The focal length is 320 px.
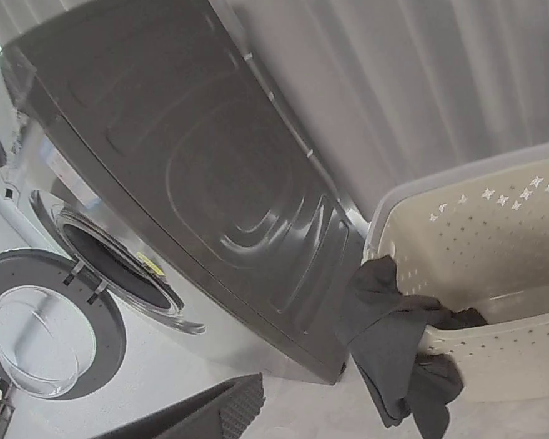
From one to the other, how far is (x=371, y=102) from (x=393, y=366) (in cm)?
61.0

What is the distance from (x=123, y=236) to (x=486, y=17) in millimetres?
746

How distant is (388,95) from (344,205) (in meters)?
0.298

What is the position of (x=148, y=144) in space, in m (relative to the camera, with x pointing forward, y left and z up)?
(0.485, 0.188, 0.105)

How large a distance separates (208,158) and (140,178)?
0.123 meters

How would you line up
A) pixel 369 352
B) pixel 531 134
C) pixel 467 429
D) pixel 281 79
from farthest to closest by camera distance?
pixel 281 79
pixel 531 134
pixel 467 429
pixel 369 352

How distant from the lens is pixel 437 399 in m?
0.346

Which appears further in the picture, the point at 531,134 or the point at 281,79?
the point at 281,79

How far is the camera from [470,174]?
1.372 feet

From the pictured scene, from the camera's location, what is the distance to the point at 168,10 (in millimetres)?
516

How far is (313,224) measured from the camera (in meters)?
0.716

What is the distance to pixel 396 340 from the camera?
0.299 meters

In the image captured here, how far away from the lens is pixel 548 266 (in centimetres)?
46.0

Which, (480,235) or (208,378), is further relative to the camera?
(208,378)

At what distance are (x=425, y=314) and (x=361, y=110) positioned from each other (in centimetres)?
64.7

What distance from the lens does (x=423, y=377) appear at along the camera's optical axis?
1.085ft

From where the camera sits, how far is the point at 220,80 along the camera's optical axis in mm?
587

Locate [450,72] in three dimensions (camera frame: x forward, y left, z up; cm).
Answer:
(61.9, -37.8, 34.5)

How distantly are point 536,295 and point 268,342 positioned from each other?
55.1 centimetres

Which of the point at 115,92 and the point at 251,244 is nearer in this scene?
the point at 115,92

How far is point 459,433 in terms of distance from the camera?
1.465 feet

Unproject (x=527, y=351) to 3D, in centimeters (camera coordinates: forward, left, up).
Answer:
(29.8, -29.6, -17.3)

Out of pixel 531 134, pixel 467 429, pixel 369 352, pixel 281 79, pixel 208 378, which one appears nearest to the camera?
pixel 369 352
